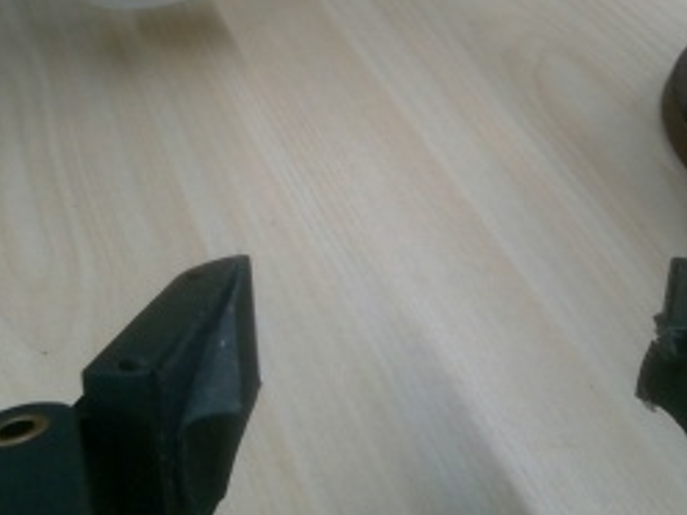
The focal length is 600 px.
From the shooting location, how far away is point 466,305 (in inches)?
6.81

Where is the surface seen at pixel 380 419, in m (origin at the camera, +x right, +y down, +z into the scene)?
(0.010, 0.042, 0.156)

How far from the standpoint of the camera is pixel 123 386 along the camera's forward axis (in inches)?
2.63

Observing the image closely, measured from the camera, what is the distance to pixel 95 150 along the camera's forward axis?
0.698ft

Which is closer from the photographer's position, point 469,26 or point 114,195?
point 114,195

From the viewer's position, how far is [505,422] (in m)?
0.15

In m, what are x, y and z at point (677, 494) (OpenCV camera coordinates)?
(0.082, 0.058, 0.141)

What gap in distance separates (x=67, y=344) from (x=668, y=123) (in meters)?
0.21

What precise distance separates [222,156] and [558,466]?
0.468ft

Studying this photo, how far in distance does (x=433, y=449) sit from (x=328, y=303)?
0.05m

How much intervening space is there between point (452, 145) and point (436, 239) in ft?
0.14

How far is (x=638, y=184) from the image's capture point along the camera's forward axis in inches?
7.71

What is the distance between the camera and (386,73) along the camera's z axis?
0.757 feet

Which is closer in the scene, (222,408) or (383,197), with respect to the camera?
(222,408)

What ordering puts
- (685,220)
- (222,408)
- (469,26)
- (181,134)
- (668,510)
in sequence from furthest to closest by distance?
(469,26) > (181,134) > (685,220) > (668,510) > (222,408)

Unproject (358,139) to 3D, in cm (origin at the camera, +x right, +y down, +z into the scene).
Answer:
(0.6, -4.1, 21.1)

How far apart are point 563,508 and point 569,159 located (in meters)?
0.12

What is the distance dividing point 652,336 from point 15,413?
15.6cm

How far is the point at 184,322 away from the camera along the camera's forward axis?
0.258ft

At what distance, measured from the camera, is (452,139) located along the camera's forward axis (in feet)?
0.69

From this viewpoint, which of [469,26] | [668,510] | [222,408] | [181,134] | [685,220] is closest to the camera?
[222,408]

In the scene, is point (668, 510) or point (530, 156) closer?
point (668, 510)

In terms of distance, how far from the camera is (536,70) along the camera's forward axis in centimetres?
23.0
